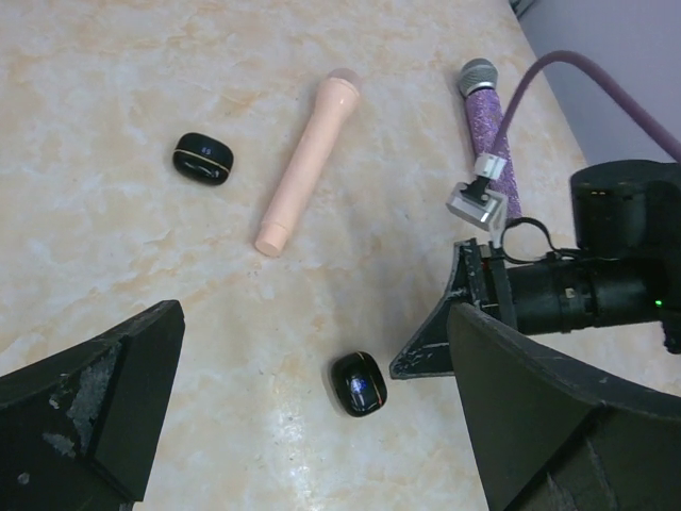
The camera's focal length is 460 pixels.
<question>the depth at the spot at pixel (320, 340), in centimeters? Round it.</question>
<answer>42 cm.</answer>
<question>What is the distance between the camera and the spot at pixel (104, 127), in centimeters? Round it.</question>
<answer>40 cm.</answer>
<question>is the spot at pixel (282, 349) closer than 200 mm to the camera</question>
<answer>No.</answer>
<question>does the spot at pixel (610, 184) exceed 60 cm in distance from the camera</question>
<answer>No.</answer>
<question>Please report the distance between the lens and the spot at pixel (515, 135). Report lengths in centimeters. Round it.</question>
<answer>67 cm.</answer>
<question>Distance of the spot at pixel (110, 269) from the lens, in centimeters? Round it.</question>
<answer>36 cm.</answer>
